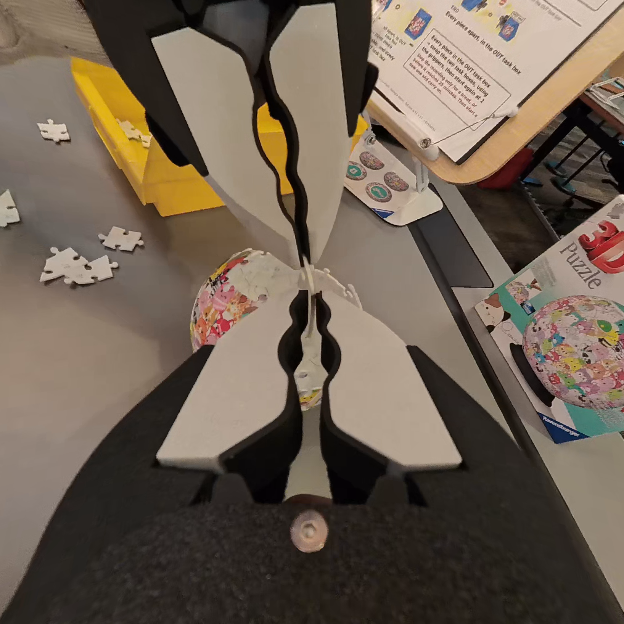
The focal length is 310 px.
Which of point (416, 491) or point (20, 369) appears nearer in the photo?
point (416, 491)

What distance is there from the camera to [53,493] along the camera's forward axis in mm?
200

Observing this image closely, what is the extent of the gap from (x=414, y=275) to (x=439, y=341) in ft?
0.342

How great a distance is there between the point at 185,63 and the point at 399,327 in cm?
32.8

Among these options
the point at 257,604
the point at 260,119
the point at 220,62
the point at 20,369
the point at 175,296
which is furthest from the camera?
the point at 260,119

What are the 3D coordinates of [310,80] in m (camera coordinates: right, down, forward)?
(0.000, -0.084, 0.114)

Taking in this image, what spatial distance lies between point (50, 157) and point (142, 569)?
0.460m

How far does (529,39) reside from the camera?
12.90 inches

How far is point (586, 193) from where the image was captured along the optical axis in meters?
2.810

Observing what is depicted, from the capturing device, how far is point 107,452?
0.063m

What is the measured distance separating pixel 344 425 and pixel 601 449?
1.560 feet

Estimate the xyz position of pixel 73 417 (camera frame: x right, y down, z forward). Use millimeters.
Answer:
(-175, 79, 226)

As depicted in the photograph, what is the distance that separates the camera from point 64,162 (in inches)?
13.98

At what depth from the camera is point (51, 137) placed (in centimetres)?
36.6

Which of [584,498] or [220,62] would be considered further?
[584,498]

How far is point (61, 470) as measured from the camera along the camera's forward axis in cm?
20.8

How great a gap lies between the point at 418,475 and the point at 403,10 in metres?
0.523

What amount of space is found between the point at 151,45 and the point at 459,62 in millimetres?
396

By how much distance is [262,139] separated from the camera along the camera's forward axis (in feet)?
1.133

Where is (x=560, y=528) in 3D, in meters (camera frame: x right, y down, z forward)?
(0.043, 0.038, 0.052)

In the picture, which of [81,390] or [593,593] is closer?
[593,593]

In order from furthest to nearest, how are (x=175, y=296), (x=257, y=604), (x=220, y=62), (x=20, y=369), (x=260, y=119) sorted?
(x=260, y=119) → (x=175, y=296) → (x=20, y=369) → (x=220, y=62) → (x=257, y=604)

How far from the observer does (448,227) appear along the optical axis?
1.762 feet
